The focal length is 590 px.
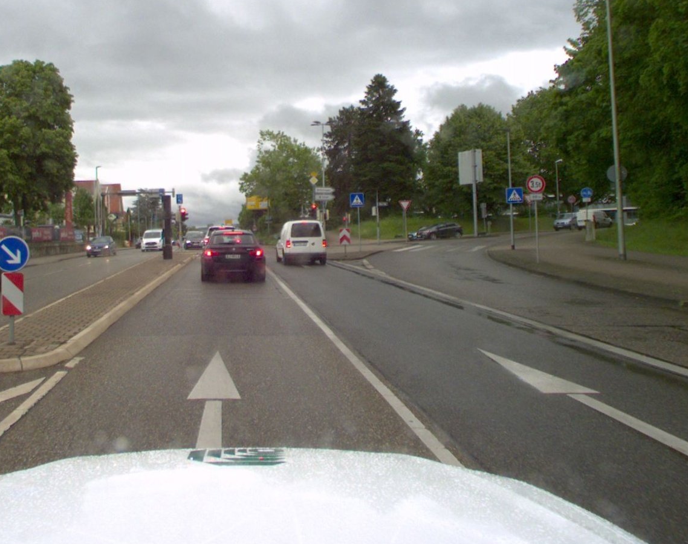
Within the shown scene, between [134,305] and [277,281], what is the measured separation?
5840 mm

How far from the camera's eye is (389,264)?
23950mm

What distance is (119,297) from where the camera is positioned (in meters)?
11.1

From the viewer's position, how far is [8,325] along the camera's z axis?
7.77 m

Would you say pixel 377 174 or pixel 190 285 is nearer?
pixel 190 285

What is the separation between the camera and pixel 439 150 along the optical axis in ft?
233

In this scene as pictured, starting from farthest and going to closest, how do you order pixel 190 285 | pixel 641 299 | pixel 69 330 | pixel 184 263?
pixel 184 263 > pixel 190 285 > pixel 641 299 > pixel 69 330

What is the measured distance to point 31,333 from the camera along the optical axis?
6.81 m

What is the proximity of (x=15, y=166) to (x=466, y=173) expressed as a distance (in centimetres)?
4064

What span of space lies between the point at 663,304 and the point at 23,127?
159ft

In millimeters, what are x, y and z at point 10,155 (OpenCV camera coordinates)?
(-29556, -10031, 46785)

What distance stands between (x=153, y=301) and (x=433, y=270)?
10.9 metres

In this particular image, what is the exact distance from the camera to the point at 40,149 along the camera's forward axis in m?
46.2

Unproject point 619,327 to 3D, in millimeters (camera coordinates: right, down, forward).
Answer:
(3862, 746, 9641)

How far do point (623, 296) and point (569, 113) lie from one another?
28.4 metres

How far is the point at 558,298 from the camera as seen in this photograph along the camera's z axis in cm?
1318

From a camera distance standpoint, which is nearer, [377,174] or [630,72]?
[630,72]

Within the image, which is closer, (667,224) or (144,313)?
(144,313)

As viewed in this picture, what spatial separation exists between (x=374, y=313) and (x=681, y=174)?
67.0ft

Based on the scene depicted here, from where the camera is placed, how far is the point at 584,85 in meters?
38.2

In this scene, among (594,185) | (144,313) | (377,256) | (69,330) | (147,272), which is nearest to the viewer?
(69,330)

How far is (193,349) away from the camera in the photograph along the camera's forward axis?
7.02m

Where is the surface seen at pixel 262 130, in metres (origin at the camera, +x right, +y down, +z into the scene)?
(-10.31, -16.95, 69.77)
